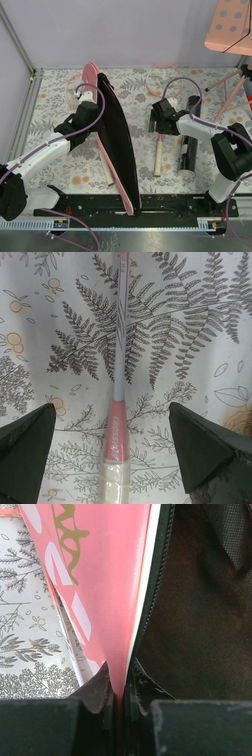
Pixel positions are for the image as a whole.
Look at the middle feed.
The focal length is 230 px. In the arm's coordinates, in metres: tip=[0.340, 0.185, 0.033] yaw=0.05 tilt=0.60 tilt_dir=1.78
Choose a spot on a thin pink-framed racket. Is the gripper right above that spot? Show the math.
Thin pink-framed racket: pixel (115, 441)
Spot straight below the gripper: (114, 398)
Gap right in the image ≈ 0.001 m
Gap up in the image ≈ -0.030 m
Image right, in the arm's axes = (cos(yaw), sin(yaw)) = (cos(0.05), sin(0.05)) = (0.999, 0.050)
Image up, in the arm's axes = (-sin(yaw), cos(yaw)) = (-0.050, 0.999)
Move = gap right × image right + gap up × image up = 0.001 × (0.999, 0.050) + (-0.030) × (-0.050, 0.999) = (0.002, -0.030) m
Goal = tip + move = (0.340, 0.185) + (0.002, -0.030) = (0.342, 0.155) m
Distance to move = √(0.002² + (-0.030)²) = 0.030 m
Lined up (within 0.02 m)? 0.030 ≥ 0.02, so no
